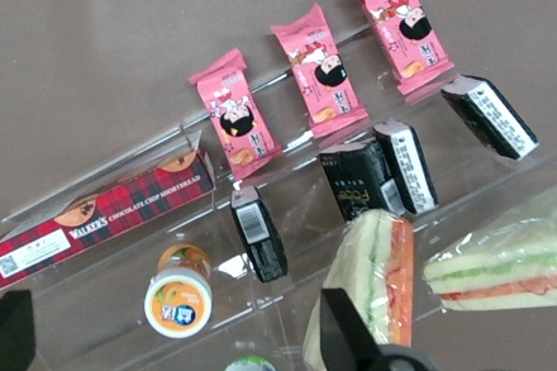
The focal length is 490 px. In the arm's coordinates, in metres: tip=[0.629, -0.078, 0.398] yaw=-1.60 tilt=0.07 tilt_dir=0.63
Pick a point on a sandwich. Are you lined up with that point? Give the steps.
Sandwich: pixel (542, 255)
Where the gripper would land: (221, 149)
Gap right in the picture ≈ 0.228 m
Gap up in the picture ≈ -0.054 m
Picture right, in the arm's axes = (cos(yaw), sin(yaw)) = (cos(-1.60), sin(-1.60)) = (-0.029, -1.000)
Picture up, in the arm's axes = (-sin(yaw), cos(yaw)) = (1.000, -0.029)
Move = gap right × picture right + gap up × picture up = 0.228 × (-0.029, -1.000) + (-0.054) × (1.000, -0.029) = (-0.061, -0.226) m
Target = tip + move = (0.629, -0.078) + (-0.061, -0.226) = (0.568, -0.304) m
Distance to move = √((-0.061)² + (-0.226)²) = 0.234 m
Lined up (within 0.02 m)? 0.234 ≥ 0.02, so no
